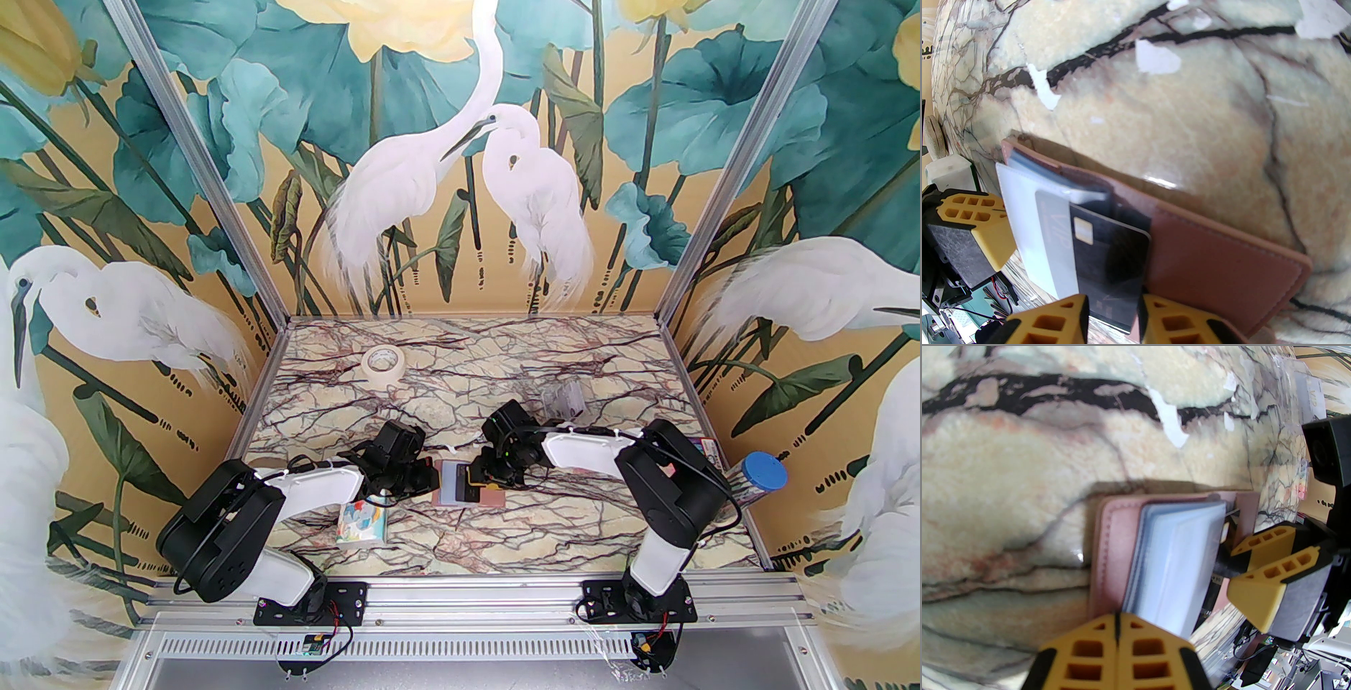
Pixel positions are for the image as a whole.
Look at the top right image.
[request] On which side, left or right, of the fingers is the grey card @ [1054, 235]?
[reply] left
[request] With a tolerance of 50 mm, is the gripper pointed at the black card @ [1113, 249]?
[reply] yes
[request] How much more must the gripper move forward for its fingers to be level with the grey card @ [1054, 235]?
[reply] 0.7 in
